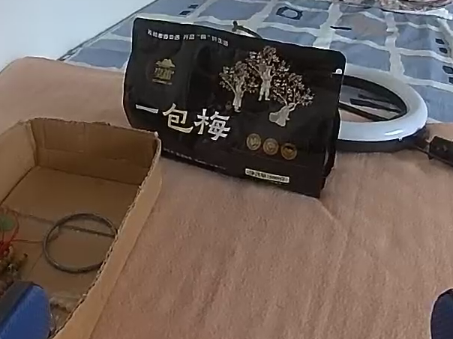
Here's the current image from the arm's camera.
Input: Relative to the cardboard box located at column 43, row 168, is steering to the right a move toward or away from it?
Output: Away from
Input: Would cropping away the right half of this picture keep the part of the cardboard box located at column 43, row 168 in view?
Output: Yes
